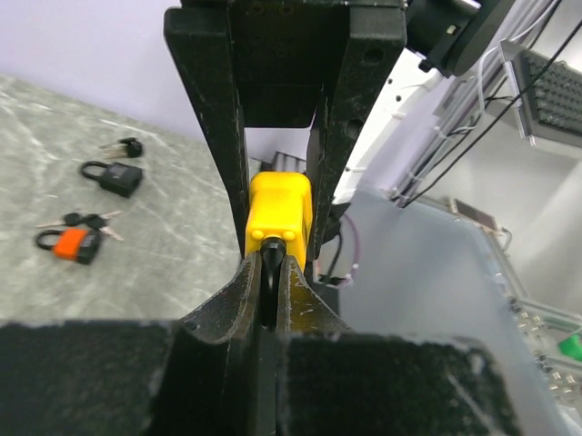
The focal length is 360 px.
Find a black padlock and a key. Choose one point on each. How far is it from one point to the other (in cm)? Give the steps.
Black padlock: pixel (120, 179), depth ≈ 53.5 cm
Key: pixel (95, 222), depth ≈ 48.8 cm
Difference across the image ≈ 6.5 cm
Depth difference = 53.5 − 48.8 = 4.7 cm
Straight-line distance = √(difference across the image² + depth difference²) = √(6.5² + 4.7²) = 8.0 cm
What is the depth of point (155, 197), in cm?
56.9
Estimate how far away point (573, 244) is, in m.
1.081
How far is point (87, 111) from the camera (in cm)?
66.3
